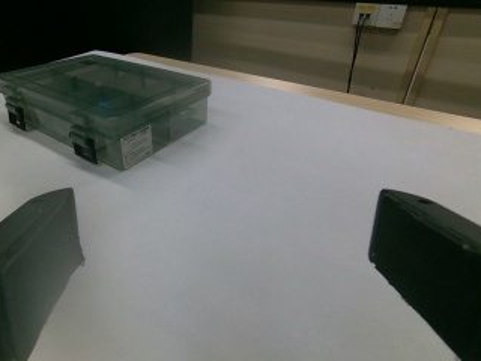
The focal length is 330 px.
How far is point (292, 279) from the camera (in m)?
0.183
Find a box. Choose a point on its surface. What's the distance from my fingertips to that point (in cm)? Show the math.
Where the fingertips would meet: at (219, 199), depth ≈ 11.2 cm
Box: at (81, 87), depth ≈ 34.4 cm
Ahead = object depth - fingertip depth = 34.4 - 11.2 = 23.2 cm
Right of the fingertips ≈ -12.7 cm
Down from the fingertips ≈ -10.4 cm
Straight-line distance = √(ahead² + right² + down²) = √(23.2² + (-12.7)² + (-10.4)²) = 28.4 cm
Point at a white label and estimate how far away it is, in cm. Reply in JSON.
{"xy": [137, 149], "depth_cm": 28.1}
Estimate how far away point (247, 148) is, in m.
0.308
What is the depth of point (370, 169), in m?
0.274
